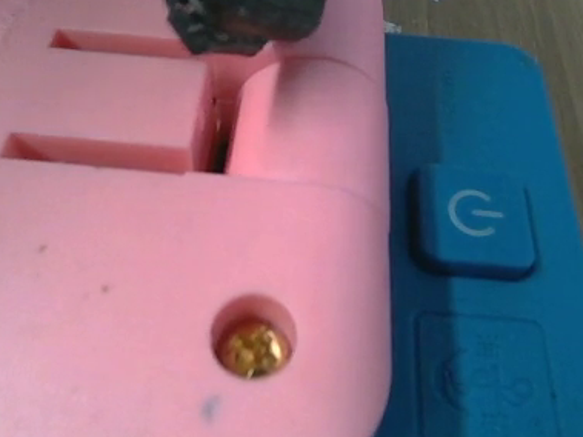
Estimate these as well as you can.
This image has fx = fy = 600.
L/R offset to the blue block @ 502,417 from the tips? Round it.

2 cm to the right

